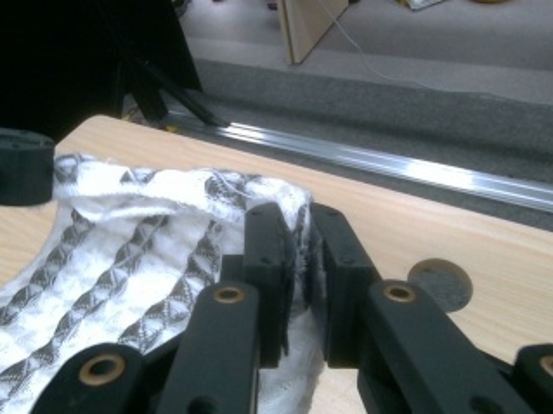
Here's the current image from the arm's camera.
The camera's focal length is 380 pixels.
Input: Need the closer of the surface at [420, 253] and the surface at [338, 342] to the camera.
Output: The surface at [338, 342]
Input: What's the depth of the surface at [208, 113] in this frame?
Output: 151.6 cm
Input: Work out how far the surface at [318, 108] is from the camera's viewpoint.
Output: 146.6 cm
Input: The surface at [366, 142] farther than the surface at [32, 212] by?
Output: 84.7 cm
Input: How far does the surface at [439, 167] lie from the point of view of this shot?
Output: 116.8 cm
